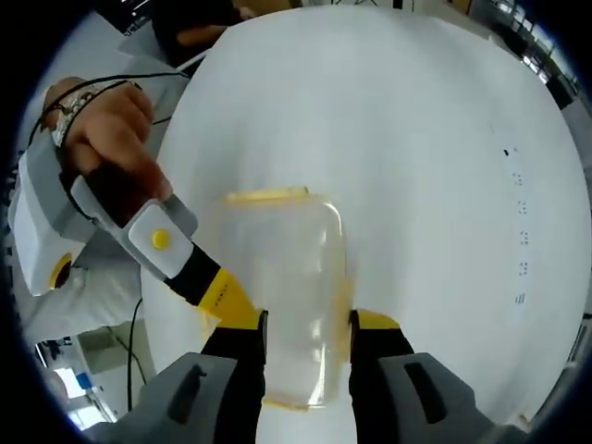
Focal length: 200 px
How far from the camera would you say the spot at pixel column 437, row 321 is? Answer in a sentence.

It's about 15.7 cm away.

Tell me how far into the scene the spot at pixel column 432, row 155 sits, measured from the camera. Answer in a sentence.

I'd estimate 18.0 cm.

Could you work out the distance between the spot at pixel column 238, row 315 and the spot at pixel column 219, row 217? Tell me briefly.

Somewhere around 15.5 cm.

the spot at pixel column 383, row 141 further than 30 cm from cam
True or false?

False.

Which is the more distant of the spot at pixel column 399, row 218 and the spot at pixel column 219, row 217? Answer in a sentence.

The spot at pixel column 219, row 217 is further.

